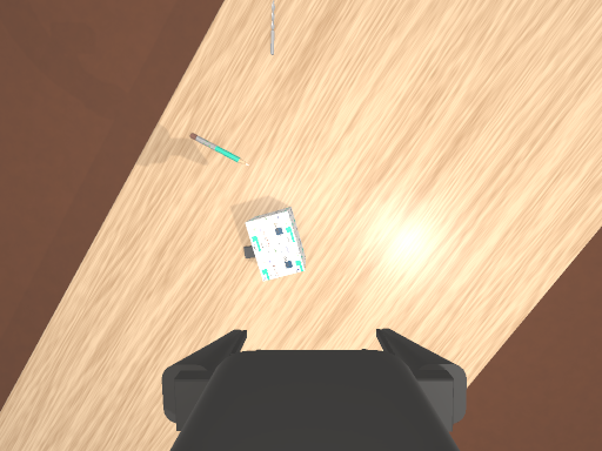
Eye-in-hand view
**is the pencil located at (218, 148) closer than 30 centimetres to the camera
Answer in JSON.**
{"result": false}

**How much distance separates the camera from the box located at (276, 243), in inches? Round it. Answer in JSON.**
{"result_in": 17}

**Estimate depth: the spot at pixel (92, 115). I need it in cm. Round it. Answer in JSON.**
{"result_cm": 138}

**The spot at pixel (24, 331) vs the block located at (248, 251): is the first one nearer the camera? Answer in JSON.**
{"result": false}

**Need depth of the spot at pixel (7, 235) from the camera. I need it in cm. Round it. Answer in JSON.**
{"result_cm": 148}

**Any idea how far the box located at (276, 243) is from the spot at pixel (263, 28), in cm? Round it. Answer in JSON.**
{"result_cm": 35}

